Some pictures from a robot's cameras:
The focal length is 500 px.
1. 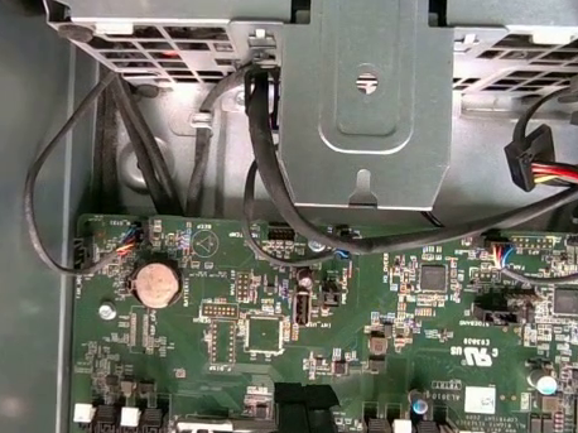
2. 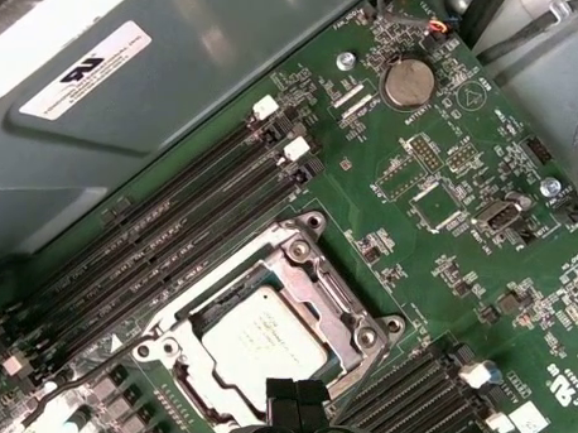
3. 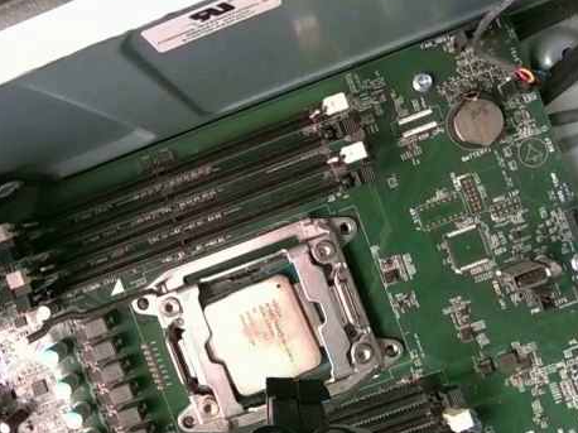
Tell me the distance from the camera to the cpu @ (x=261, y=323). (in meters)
0.210 meters
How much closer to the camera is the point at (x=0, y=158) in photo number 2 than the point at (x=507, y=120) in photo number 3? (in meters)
0.103 meters
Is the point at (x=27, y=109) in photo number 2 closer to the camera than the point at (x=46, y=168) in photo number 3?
yes
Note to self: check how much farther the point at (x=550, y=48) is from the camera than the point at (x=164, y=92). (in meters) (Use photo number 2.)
0.073 meters
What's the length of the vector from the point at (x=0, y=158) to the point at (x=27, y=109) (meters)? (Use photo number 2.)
0.019 meters
